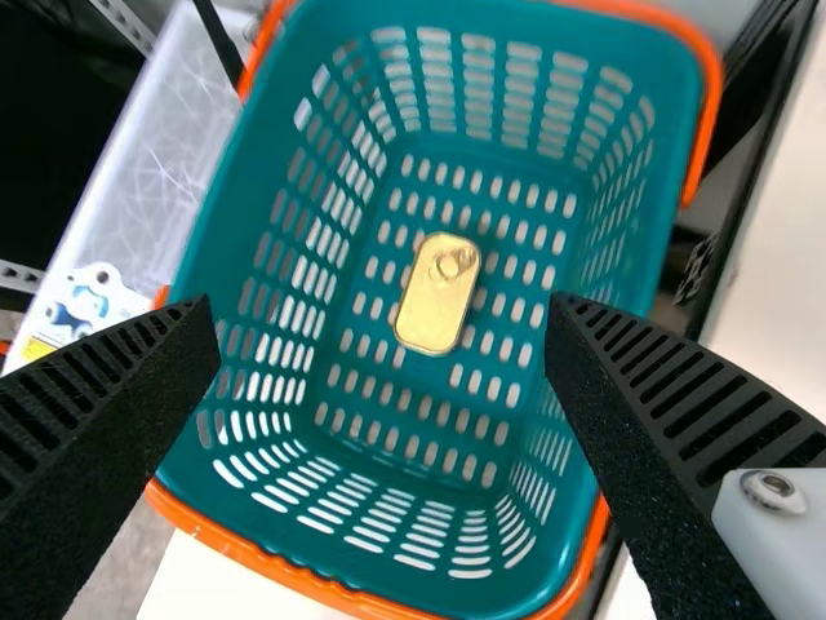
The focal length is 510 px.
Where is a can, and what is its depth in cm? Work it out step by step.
Position in the image: (438, 296)
Edges: (419, 353), (456, 236)
Span in pixels = √((456 - 419)² + (353 - 236)²) = 123 px
True span ≈ 10.5 cm
Depth = focal length · true span / span in pixels = 510 · 10.5 / 123 = 43.5 cm
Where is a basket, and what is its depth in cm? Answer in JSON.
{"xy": [205, 252], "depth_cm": 30.5}
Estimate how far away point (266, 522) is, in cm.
30.6
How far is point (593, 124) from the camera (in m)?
0.395
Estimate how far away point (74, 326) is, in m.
0.656
